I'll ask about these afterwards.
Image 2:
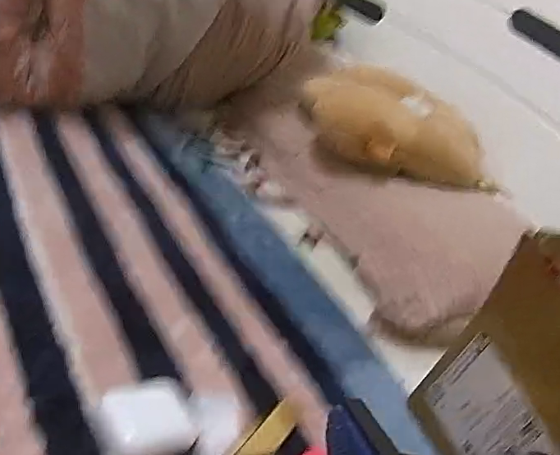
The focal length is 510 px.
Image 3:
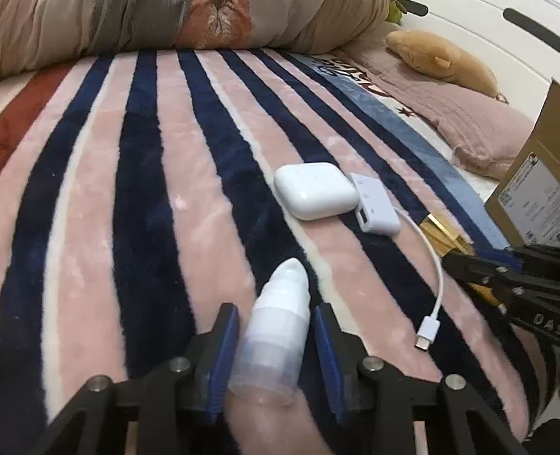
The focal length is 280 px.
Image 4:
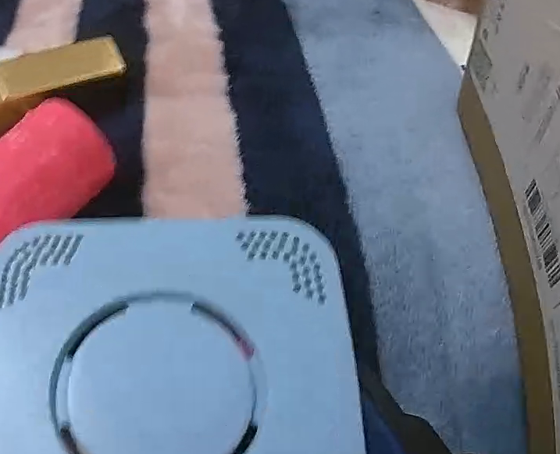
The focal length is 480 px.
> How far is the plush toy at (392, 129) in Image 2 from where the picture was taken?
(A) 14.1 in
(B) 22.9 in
B
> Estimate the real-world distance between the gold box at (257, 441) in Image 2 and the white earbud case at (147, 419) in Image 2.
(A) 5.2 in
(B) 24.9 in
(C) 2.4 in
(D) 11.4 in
C
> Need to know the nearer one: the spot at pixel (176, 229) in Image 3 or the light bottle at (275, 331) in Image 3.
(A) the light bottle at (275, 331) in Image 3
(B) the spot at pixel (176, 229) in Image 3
A
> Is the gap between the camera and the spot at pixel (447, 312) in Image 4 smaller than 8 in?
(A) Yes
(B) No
A
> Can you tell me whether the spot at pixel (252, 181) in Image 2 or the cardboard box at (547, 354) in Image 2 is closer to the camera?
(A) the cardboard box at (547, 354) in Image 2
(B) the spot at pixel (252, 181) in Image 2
A
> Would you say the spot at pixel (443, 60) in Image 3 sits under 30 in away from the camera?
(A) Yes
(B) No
A
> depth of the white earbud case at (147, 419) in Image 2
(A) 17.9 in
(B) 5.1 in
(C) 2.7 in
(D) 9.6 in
D
